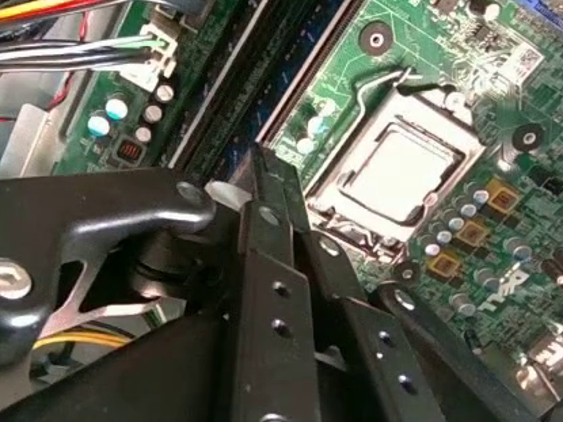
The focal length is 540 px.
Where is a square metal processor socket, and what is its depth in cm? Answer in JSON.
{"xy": [403, 158], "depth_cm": 20.6}
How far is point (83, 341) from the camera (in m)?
0.22
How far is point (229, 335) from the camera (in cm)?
8.4
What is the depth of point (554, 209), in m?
0.22
